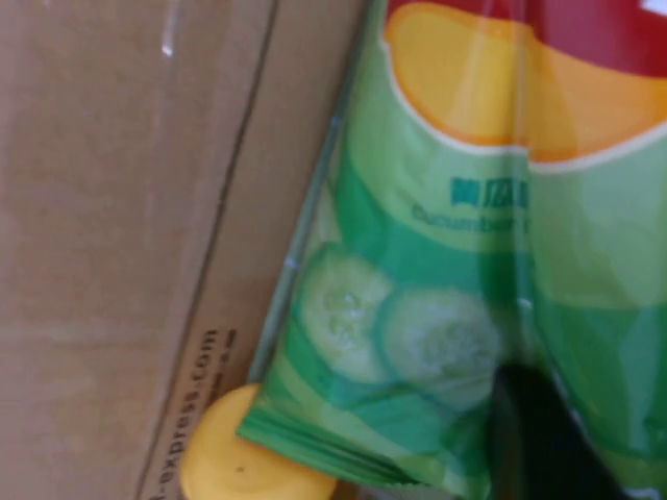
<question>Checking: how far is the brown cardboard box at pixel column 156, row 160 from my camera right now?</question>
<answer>16.4 cm.</answer>
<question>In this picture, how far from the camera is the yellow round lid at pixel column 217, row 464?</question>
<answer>18.6 cm.</answer>
